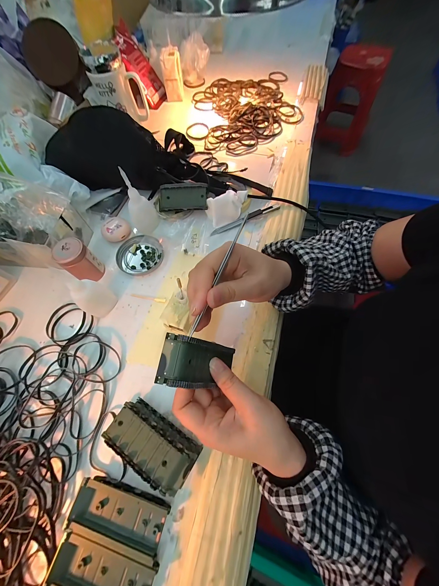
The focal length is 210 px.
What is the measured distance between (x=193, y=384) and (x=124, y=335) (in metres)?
0.17

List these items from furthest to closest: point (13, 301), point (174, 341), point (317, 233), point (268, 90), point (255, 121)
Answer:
point (268, 90)
point (255, 121)
point (317, 233)
point (13, 301)
point (174, 341)

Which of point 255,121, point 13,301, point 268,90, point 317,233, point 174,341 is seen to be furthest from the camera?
point 268,90

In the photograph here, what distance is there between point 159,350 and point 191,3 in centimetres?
57.4

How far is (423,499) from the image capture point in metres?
0.28

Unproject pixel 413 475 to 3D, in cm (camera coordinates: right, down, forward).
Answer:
(27.9, 26.1, 30.1)

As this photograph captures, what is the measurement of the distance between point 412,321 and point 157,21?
0.96 meters

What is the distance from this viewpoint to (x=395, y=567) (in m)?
0.20

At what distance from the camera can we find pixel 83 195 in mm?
367

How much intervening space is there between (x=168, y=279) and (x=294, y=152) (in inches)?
16.18

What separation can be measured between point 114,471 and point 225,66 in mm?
1196

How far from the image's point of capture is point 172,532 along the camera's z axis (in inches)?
8.75

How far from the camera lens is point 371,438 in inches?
13.70

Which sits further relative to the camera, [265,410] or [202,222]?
[202,222]

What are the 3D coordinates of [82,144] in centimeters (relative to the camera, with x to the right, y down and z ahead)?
(-24.4, -26.3, 37.1)

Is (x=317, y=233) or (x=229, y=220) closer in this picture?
(x=229, y=220)

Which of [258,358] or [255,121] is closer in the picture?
[258,358]

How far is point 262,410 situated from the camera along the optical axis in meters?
0.19

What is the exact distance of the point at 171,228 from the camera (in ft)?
1.27

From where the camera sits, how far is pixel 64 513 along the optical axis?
0.23m

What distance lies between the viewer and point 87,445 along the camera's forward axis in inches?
10.00

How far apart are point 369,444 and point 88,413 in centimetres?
43.4

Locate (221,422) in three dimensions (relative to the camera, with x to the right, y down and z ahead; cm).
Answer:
(0.2, 12.0, 19.3)
